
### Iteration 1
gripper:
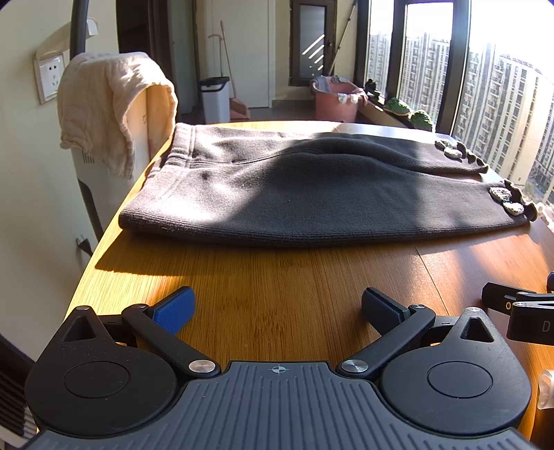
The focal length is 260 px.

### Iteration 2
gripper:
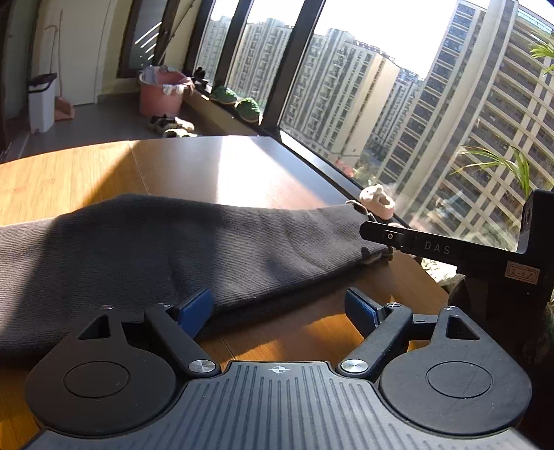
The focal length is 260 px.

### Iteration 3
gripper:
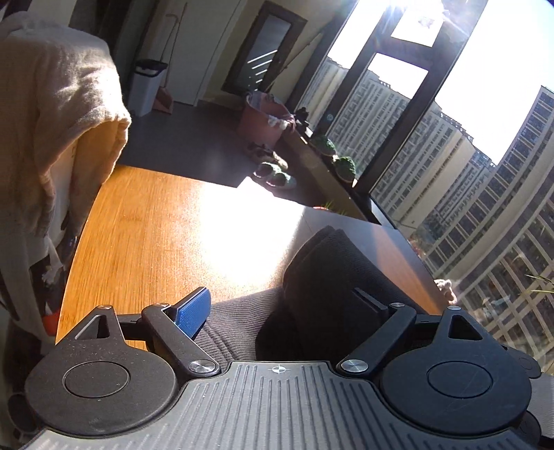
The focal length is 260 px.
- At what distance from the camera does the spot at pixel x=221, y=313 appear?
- ~20.0 cm
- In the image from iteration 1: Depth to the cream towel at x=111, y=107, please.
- ~27.4 cm
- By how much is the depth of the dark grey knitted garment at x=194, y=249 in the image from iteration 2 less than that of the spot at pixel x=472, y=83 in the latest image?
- 72.7 cm
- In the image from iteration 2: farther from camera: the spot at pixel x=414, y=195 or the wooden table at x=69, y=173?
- The spot at pixel x=414, y=195
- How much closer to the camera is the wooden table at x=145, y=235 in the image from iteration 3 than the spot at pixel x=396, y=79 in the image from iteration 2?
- 72.7 cm
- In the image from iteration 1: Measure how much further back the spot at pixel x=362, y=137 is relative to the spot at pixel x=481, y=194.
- ~9.2 cm
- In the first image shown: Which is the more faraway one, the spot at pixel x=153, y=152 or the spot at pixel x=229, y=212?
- The spot at pixel x=153, y=152
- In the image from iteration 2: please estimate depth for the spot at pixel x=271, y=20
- ~129.1 cm
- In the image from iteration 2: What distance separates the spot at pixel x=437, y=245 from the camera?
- ~15.9 cm
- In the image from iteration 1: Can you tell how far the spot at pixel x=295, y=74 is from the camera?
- ~228.7 cm
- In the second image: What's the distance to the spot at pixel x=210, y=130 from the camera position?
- ~170.1 cm
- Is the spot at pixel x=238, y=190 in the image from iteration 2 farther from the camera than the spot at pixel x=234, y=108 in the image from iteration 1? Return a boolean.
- False
